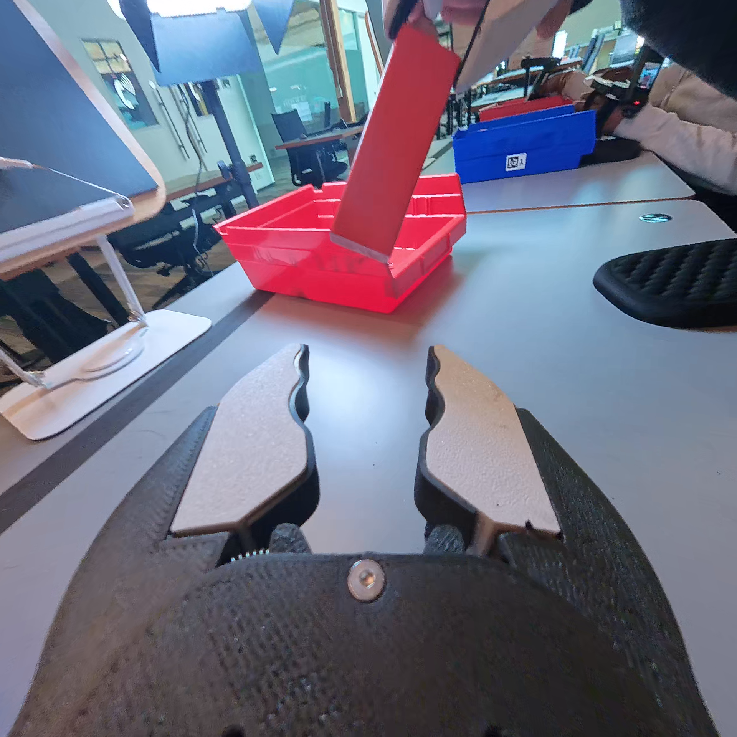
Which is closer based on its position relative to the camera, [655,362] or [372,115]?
[372,115]

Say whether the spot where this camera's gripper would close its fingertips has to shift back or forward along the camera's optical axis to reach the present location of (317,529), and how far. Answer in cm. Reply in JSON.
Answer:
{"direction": "forward", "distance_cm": 5.2}

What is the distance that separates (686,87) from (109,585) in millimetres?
1224

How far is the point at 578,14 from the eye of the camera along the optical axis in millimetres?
4059

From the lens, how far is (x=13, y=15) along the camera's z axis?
305mm

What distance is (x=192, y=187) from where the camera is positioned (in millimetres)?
1624

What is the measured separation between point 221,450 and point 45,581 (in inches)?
9.60

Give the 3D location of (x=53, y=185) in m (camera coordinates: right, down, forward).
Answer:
(-0.314, -0.182, 0.308)

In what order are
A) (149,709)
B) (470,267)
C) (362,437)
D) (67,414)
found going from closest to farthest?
(149,709), (362,437), (67,414), (470,267)

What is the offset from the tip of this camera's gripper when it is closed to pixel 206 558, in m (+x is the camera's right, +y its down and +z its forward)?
(-0.029, 0.044, -0.088)

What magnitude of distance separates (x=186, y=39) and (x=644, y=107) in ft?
2.97

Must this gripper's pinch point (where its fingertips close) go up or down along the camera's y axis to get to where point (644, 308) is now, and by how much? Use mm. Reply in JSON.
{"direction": "up", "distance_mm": 45}

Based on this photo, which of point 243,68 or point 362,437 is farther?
point 243,68

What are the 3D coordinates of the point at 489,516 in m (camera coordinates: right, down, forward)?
(0.025, 0.030, 0.063)

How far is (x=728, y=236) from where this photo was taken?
366 millimetres

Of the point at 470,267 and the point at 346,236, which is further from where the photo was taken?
the point at 470,267

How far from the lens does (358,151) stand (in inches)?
5.23

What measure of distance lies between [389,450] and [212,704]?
0.20 meters

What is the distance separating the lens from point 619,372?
0.25 metres

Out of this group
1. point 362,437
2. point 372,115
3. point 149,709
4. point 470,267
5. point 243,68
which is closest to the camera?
point 149,709

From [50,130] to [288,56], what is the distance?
6335 mm

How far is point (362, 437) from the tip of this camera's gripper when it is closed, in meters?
0.12

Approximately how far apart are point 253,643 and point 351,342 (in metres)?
0.31

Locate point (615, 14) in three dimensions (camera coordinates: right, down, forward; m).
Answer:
(3.215, -4.609, 4.024)

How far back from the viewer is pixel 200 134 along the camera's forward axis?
14.950ft

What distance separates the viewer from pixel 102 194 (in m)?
0.34

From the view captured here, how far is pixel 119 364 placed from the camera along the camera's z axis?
38.5cm
